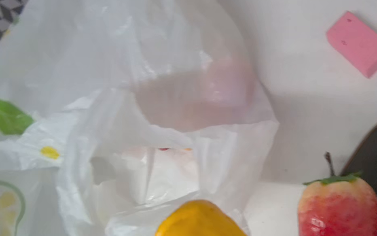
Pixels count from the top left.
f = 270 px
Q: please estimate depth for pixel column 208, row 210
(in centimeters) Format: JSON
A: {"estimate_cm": 8}
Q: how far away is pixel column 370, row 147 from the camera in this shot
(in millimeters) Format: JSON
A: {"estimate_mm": 188}
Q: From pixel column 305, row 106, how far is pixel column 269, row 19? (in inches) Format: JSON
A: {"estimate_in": 5}
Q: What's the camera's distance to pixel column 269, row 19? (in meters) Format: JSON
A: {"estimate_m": 0.32}
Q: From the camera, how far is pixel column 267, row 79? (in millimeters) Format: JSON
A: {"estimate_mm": 291}
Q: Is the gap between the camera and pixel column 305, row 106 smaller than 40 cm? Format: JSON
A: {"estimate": true}
